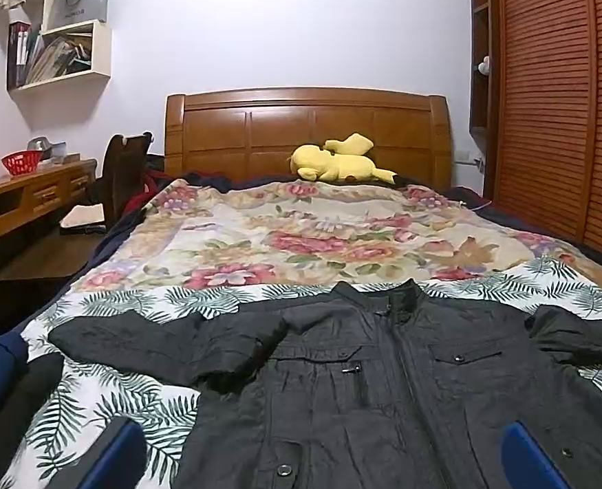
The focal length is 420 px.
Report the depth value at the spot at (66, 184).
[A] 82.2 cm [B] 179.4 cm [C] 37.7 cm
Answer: B
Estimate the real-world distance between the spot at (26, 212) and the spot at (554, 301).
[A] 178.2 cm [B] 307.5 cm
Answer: A
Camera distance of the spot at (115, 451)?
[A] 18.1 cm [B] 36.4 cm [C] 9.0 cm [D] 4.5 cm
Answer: C
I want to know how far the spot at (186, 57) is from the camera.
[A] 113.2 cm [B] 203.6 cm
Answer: B
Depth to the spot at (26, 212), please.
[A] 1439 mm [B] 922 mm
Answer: A
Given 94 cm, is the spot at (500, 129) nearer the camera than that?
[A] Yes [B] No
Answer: B
